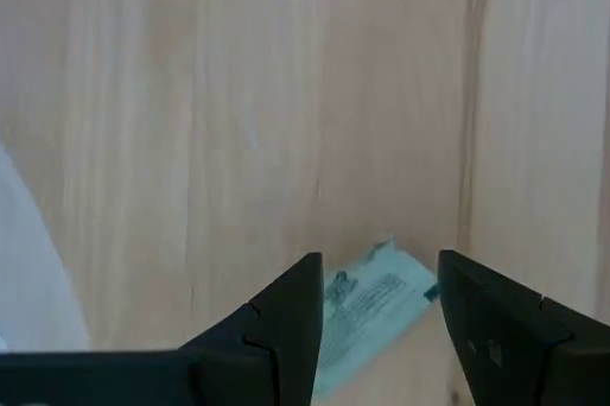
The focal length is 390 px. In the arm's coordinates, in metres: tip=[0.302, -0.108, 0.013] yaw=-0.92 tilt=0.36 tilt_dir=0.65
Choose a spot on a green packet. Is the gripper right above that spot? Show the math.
Green packet: pixel (380, 292)
Where the gripper would land: (372, 253)
Gap right in the picture ≈ 0.003 m
Gap up in the picture ≈ -0.013 m
Picture right, in the arm's axes = (cos(yaw), sin(yaw)) = (cos(-0.92), sin(-0.92)) = (0.606, -0.796)
Picture up, in the arm's axes = (-sin(yaw), cos(yaw)) = (0.796, 0.606)
Move = gap right × picture right + gap up × picture up = 0.003 × (0.606, -0.796) + (-0.013) × (0.796, 0.606) = (-0.009, -0.010) m
Target = tip + move = (0.302, -0.108) + (-0.009, -0.010) = (0.293, -0.118) m
Length of the move = √((-0.009)² + (-0.010)²) = 0.013 m
Lined up (within 0.02 m)? 0.013 < 0.02, so yes
